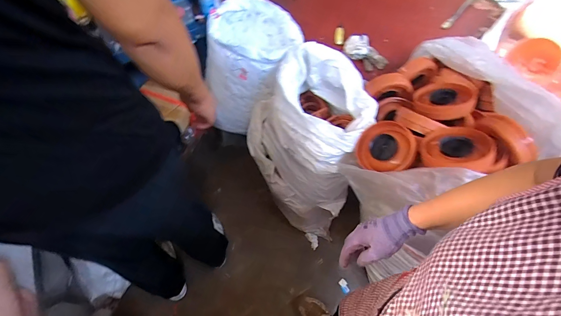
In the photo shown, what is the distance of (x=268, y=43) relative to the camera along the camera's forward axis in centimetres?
108.3

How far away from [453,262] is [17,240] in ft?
2.005

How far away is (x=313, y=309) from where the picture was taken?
1.044 meters

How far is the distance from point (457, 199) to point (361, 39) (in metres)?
0.686

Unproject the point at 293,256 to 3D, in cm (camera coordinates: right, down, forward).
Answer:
(5.5, 41.8, 119.7)

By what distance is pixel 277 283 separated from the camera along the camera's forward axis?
1.142 m

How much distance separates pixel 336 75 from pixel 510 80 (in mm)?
438

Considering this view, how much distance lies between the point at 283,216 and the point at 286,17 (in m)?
0.821

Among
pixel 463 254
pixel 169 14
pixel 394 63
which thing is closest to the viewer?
pixel 463 254

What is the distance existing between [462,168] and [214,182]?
1023 millimetres

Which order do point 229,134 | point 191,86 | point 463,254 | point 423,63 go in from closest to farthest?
point 463,254 → point 191,86 → point 423,63 → point 229,134

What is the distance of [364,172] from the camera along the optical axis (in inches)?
27.92

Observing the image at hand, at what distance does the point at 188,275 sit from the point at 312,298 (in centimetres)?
49.0

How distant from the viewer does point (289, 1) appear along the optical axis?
1.187 meters

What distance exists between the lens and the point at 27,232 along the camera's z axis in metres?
0.445

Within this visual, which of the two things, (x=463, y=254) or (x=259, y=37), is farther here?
(x=259, y=37)

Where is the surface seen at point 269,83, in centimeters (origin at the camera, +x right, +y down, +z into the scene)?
(-4.3, -27.7, 105.1)

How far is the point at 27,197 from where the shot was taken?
0.391 meters

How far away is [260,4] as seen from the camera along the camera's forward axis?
106.4 cm

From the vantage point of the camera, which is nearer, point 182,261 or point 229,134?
point 182,261

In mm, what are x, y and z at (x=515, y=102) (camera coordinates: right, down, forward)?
(546, -129, 655)

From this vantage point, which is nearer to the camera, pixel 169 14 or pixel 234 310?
pixel 169 14

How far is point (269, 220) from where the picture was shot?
1.274m
